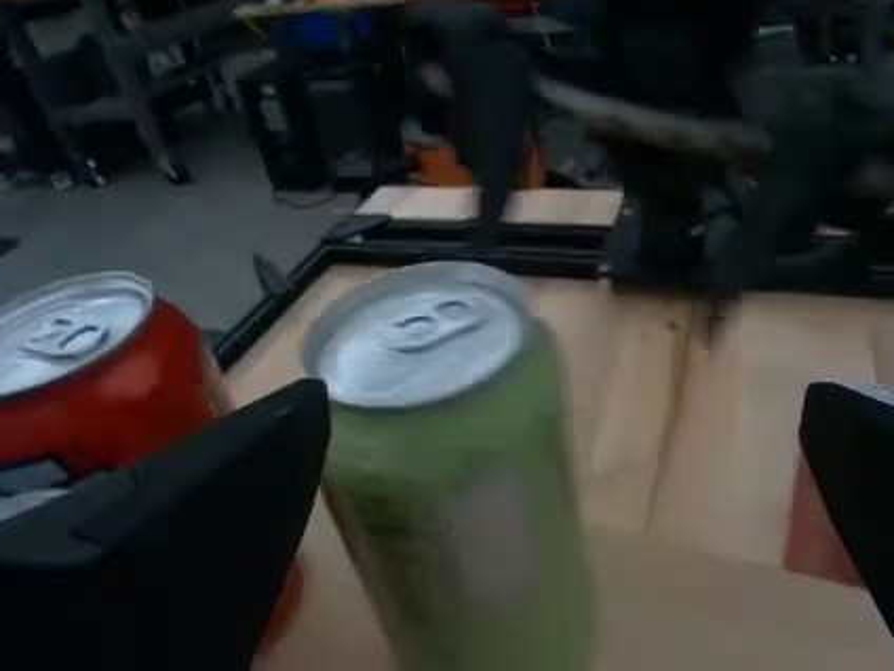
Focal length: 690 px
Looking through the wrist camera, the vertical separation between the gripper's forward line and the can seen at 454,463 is 22 millimetres down.
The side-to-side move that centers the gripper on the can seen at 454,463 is 21 millimetres to the left.
